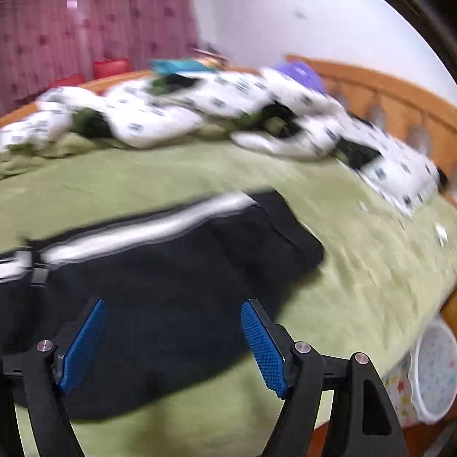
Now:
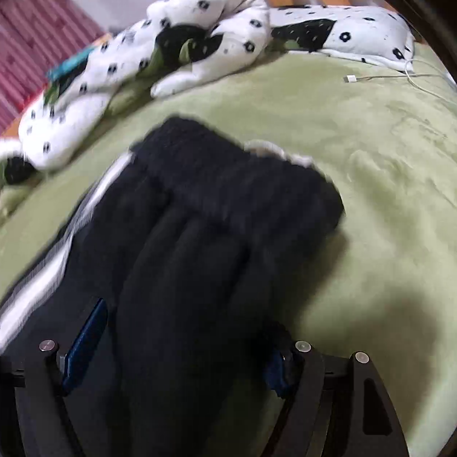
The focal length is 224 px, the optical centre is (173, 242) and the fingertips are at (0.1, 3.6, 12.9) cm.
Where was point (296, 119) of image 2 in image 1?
[322, 218]
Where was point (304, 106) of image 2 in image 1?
[329, 213]
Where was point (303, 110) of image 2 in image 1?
[327, 215]
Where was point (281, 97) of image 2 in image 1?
[319, 199]
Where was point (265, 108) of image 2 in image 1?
[309, 203]
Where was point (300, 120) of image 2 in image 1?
[323, 220]
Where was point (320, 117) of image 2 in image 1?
[333, 223]
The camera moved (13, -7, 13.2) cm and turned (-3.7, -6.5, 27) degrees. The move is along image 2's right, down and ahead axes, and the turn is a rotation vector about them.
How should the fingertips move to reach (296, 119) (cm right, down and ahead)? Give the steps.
In image 1: (322, 218)
Lens distortion: too large to triangulate
Depth ≈ 15.7 cm
Right of the camera ≈ 11.1 cm
Down from the camera ≈ -11.1 cm
From the fingertips = (right, down, depth) - fingertips = (11.1, -11.1, 15.7) - (0.1, 3.6, 12.9) = (11.0, -14.7, 2.8) cm
Between the fingers? no
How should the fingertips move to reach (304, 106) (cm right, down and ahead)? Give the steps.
In image 1: (329, 213)
Lens distortion: too large to triangulate
Depth ≈ 16.3 cm
Right of the camera ≈ 13.1 cm
Down from the camera ≈ -13.6 cm
From the fingertips = (right, down, depth) - fingertips = (13.1, -13.6, 16.3) - (0.1, 3.6, 12.9) = (13.0, -17.2, 3.4) cm
Between the fingers? no
